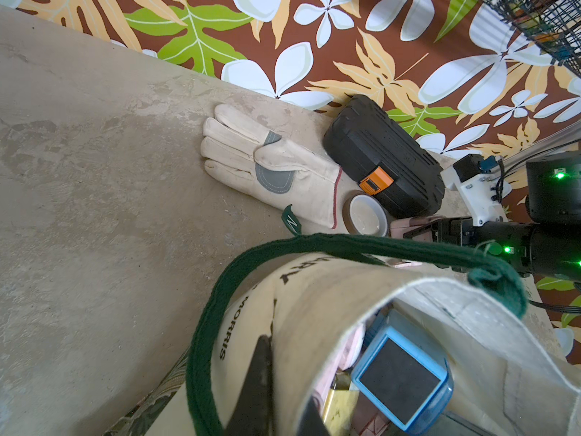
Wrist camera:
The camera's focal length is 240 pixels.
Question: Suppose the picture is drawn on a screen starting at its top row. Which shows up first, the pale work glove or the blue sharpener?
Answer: the pale work glove

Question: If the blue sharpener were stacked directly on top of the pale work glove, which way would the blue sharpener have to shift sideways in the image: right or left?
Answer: left

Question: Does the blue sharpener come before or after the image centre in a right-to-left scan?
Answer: before

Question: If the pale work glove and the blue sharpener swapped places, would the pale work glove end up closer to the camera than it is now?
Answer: yes

